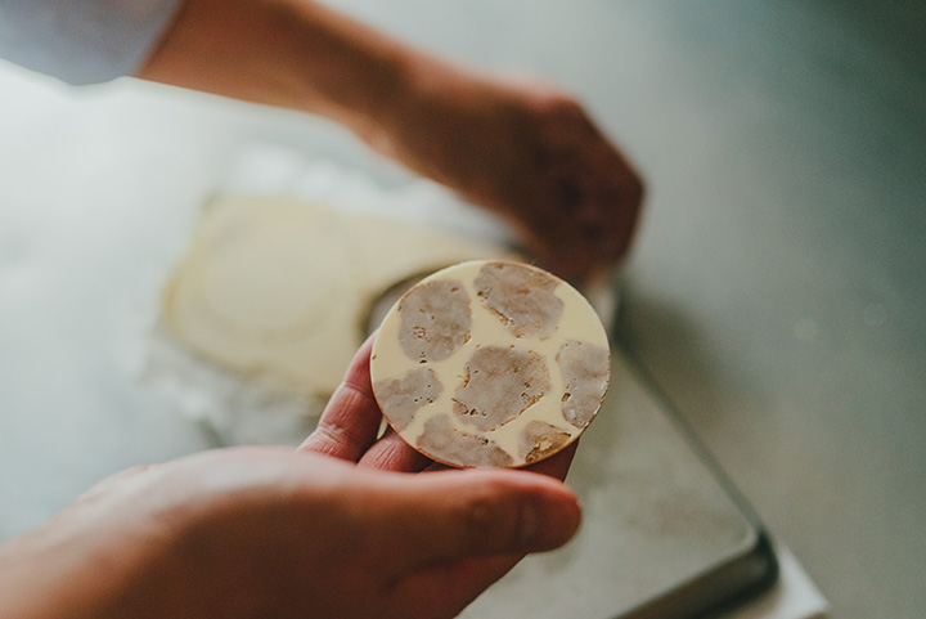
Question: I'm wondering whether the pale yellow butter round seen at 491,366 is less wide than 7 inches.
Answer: yes

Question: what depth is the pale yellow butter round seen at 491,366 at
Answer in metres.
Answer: approx. 0.346 metres

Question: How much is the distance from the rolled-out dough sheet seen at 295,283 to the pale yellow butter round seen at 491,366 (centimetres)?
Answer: approx. 15.9 centimetres

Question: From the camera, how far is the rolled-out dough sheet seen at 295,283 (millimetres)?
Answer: approx. 479 millimetres

